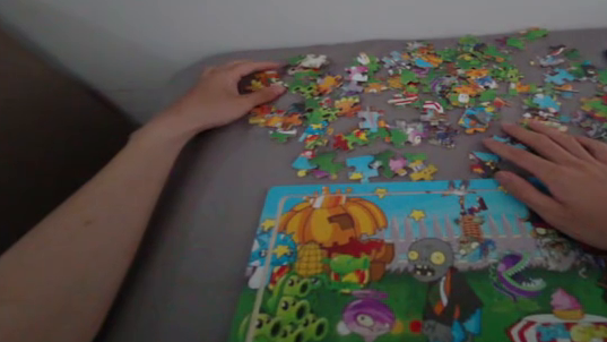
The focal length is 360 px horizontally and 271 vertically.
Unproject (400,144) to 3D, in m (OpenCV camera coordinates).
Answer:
(0.093, -0.030, 0.348)

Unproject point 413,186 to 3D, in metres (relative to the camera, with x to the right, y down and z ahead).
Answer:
(0.097, 0.020, 0.325)

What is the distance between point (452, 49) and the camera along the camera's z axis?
1.300ft

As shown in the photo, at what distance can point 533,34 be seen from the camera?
37.2 centimetres

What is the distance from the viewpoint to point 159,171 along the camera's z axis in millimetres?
353

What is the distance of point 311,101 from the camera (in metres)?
0.400

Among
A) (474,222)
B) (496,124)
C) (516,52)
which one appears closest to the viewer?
(474,222)

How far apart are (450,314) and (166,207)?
24.6 centimetres

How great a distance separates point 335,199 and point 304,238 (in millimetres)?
45

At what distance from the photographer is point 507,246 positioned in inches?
11.07

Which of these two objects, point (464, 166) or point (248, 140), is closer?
point (464, 166)

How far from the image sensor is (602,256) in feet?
0.852

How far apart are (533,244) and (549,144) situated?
10.7cm

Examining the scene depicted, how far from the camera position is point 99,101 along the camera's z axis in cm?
61.0

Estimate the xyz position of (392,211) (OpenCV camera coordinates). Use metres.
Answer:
(0.075, 0.044, 0.320)

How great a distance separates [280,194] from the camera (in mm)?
350

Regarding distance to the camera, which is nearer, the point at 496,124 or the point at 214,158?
the point at 496,124

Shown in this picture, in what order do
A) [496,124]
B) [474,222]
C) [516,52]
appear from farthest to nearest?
[516,52], [496,124], [474,222]

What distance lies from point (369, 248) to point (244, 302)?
9.5 cm

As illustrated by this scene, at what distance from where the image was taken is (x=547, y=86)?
34.1cm

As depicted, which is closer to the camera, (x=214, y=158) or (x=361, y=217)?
(x=361, y=217)

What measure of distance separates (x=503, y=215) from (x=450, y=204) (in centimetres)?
4.3

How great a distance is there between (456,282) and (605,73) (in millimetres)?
333
